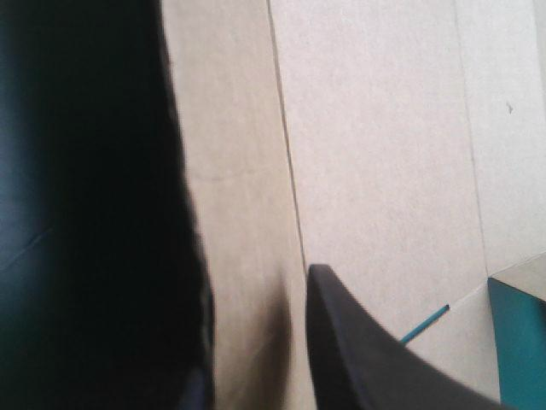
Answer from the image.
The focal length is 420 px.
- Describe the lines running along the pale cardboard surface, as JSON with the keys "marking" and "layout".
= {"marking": "thin crease or seam lines", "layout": "roughly parallel, running lengthwise"}
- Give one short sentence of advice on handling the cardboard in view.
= Hold it gently by an edge so the cardboard doesn't bend or crush.
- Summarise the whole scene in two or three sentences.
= Plain brown cardboard fills much of the close-up view, with a large dark area along the left. A blurry black shape rises from the bottom edge, with a thin teal strip beside it. A larger teal surface shows at the lower right.
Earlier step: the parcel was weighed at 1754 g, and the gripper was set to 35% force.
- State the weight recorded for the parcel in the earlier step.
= 1754 g
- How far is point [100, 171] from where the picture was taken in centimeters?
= 12.4
